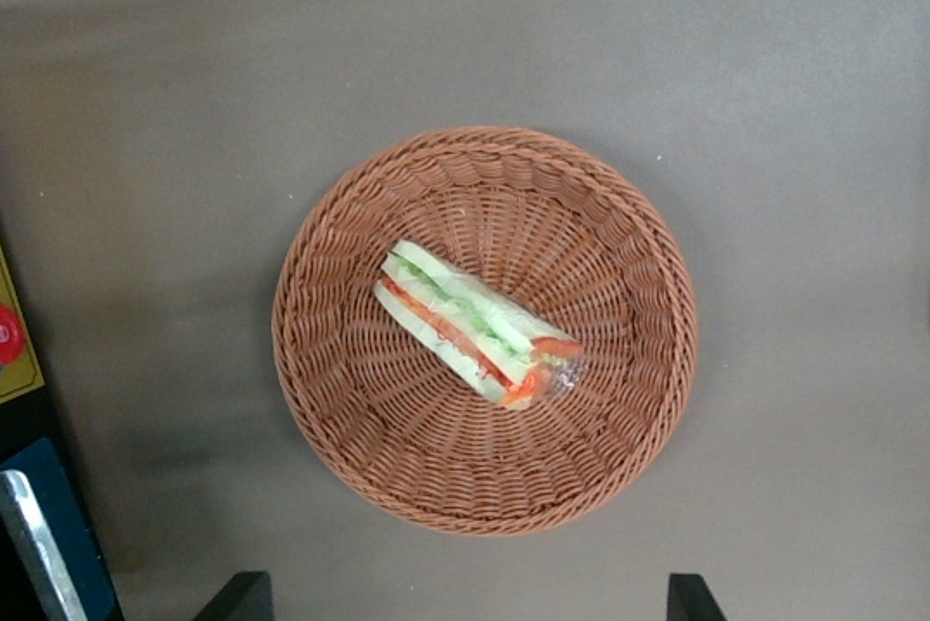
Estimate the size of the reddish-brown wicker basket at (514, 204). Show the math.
True span ≈ 29.0 cm
Opposite edges: (273, 331), (695, 331)
Span in pixels = 695 − 273 = 422 px
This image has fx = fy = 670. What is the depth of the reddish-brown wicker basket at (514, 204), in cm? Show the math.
Depth = focal length × true span ÷ span in pixels = 670 × 29.0 ÷ 422 = 46.0 cm
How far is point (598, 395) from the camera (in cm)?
51.7
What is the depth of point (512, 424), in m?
0.525
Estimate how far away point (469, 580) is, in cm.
58.5
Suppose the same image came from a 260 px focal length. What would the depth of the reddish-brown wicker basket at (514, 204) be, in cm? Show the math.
Depth = focal length × true span ÷ span in pixels = 260 × 29.0 ÷ 422 = 17.9 cm
